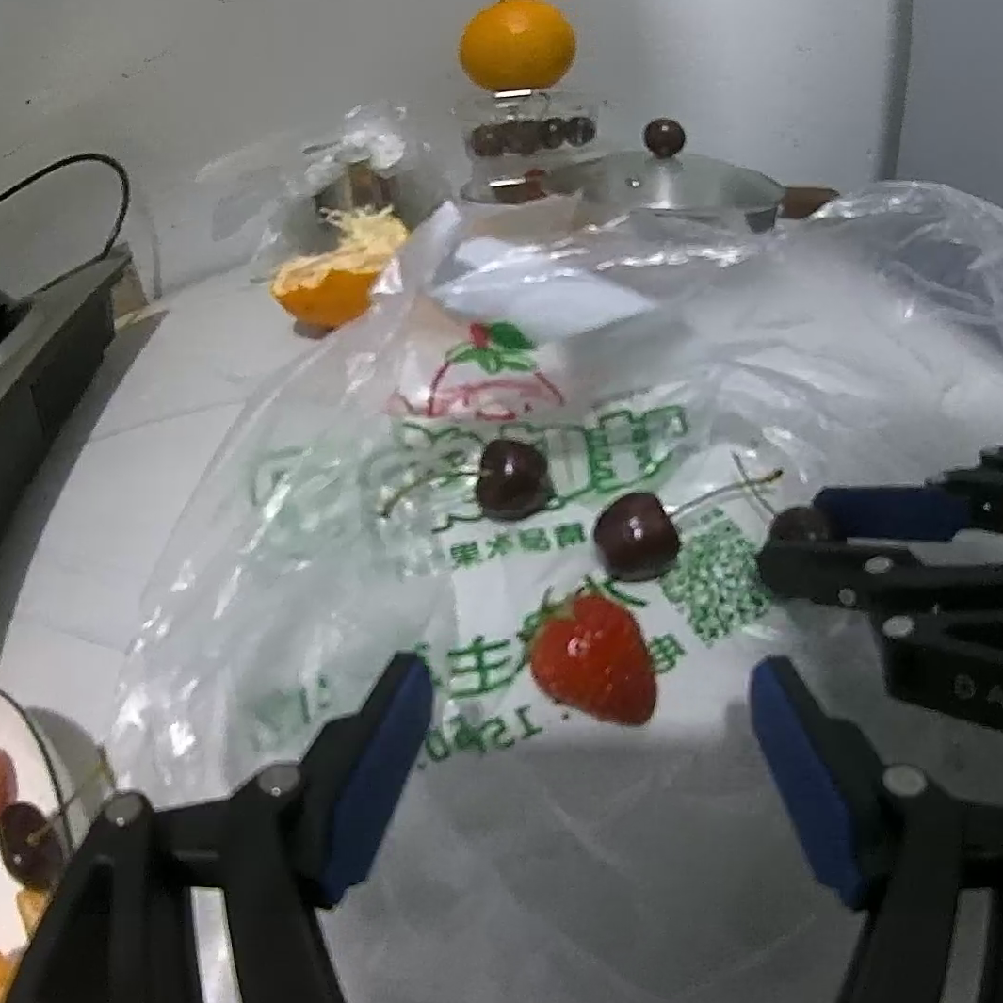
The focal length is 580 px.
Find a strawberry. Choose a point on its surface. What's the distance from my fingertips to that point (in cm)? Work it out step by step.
Where the fingertips would meet: at (585, 671), depth: about 13.1 cm
Strawberry: at (592, 659), depth: about 14.9 cm
Forward = object depth - fingertip depth = 14.9 - 13.1 = 1.8 cm
Right of the fingertips: about 0.2 cm
Down from the fingertips: about 0.2 cm
Total distance = sqrt(forward^2 + right^2 + down^2) = sqrt(1.8^2 + 0.2^2 + 0.2^2) = 1.8 cm
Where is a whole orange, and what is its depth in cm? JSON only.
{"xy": [516, 42], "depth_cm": 33.0}
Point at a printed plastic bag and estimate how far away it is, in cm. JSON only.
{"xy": [355, 587], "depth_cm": 18.7}
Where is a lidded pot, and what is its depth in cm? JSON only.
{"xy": [685, 186], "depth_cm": 35.3}
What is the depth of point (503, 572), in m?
0.20
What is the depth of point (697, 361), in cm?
22.0
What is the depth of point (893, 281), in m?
0.16
